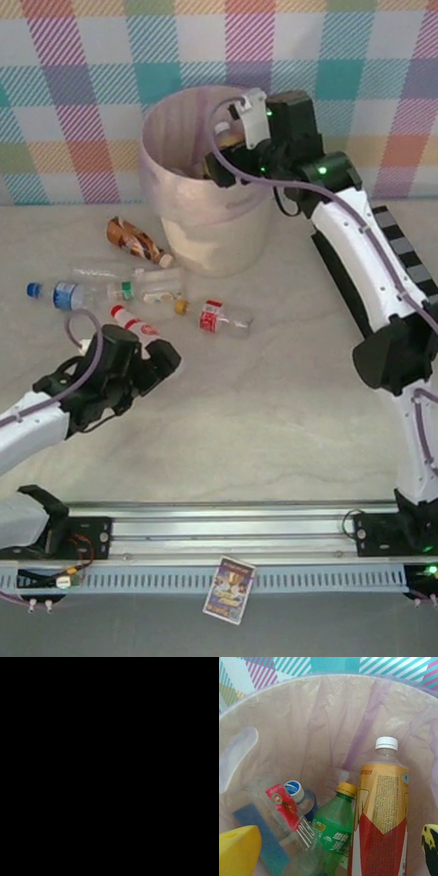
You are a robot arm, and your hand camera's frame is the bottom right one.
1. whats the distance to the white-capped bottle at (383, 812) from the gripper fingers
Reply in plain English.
12.1 centimetres.
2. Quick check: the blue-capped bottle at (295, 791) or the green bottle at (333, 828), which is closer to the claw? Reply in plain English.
The green bottle — that one's closer.
